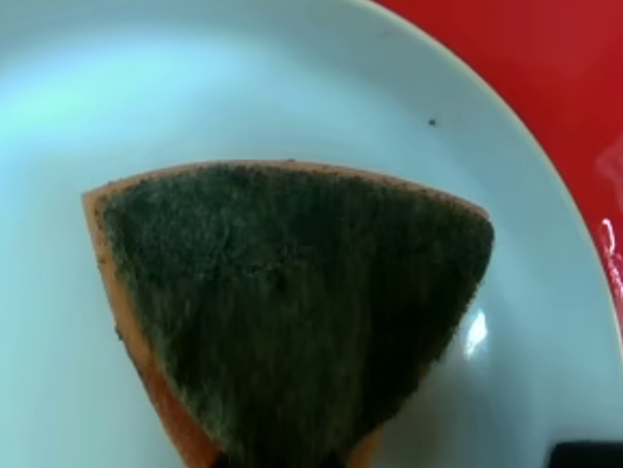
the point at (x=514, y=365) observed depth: 16.4 cm
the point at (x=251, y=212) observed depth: 9.7 cm
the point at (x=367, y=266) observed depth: 9.7 cm
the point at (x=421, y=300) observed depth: 9.8 cm
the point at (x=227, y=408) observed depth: 8.5 cm
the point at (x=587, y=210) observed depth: 18.0 cm
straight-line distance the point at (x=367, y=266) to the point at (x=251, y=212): 1.8 cm
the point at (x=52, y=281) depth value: 12.1 cm
